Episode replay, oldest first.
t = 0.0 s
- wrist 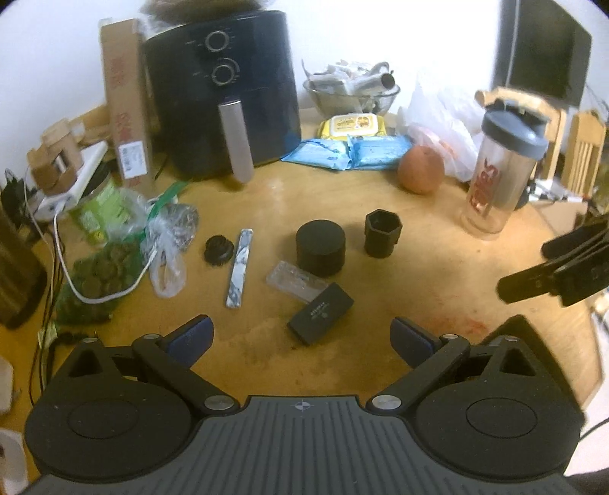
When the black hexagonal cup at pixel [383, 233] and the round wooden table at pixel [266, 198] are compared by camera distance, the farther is the round wooden table.
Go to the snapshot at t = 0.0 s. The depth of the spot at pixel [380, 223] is 0.346 metres.
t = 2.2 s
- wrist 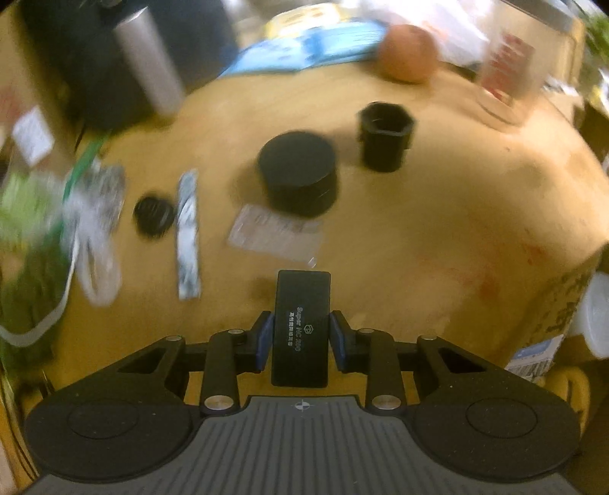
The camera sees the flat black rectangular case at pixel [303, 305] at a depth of 0.152 metres.
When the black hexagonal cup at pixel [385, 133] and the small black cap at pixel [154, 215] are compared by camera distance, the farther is the small black cap.
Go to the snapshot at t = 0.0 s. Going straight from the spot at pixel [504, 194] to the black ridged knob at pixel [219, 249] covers 0.379 metres.
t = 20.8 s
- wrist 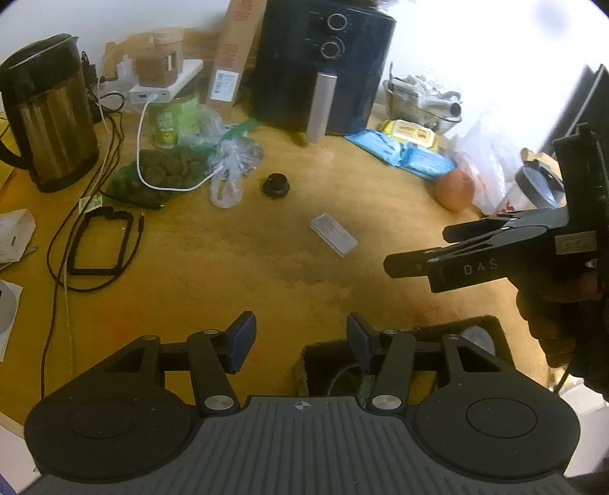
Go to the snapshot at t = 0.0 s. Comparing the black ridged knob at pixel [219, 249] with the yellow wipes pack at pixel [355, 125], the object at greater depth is the yellow wipes pack.
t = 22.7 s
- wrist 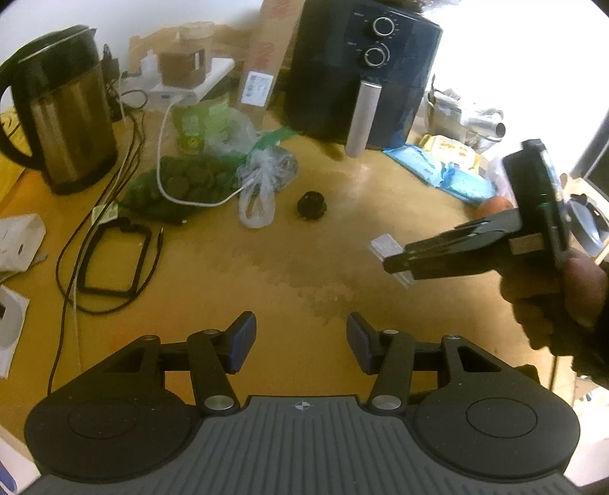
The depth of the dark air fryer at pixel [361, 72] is 0.378 metres.
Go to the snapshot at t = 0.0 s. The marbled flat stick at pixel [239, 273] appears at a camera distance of 0.335 metres.
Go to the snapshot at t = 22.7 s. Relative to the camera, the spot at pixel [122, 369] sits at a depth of 0.074 metres.
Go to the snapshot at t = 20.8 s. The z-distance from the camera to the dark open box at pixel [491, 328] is 0.266 metres.
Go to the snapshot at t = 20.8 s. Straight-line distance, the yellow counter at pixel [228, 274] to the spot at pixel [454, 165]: 0.514 metres.
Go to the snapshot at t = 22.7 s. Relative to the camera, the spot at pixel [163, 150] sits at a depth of 0.433 metres.
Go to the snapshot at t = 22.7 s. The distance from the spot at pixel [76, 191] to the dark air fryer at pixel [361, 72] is 0.505 metres.
